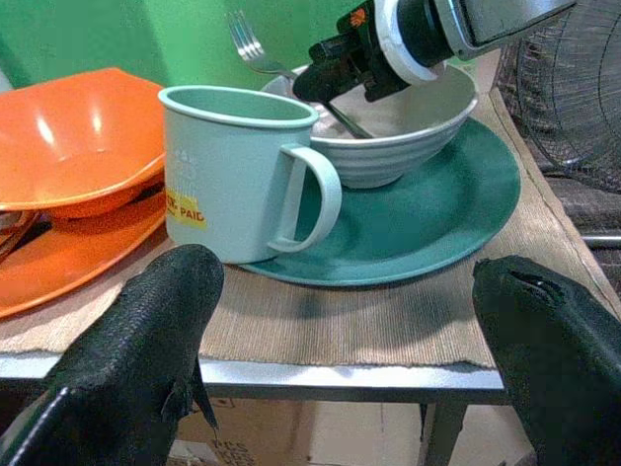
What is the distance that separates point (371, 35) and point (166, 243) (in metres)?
0.190

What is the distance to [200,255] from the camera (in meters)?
0.092

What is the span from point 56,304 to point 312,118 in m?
0.194

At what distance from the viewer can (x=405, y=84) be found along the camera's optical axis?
244 mm

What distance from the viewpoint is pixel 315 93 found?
293 millimetres

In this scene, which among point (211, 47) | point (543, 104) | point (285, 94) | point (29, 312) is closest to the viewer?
point (29, 312)

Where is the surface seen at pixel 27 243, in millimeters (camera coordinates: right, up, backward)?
(-205, -7, -289)

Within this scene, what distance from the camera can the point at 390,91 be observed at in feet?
0.827

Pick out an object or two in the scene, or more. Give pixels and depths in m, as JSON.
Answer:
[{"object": "mug", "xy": [231, 164], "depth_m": 0.184}]

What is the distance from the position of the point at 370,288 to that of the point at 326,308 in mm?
29

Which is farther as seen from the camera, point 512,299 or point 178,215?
point 178,215

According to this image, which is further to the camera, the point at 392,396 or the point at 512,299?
the point at 392,396

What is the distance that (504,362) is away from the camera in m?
0.084

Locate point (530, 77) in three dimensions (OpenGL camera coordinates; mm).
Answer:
(321, 227, -580)

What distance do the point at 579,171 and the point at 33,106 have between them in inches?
30.11

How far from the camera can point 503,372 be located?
8.5 cm

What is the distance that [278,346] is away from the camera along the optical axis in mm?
215

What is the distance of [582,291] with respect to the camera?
0.240ft
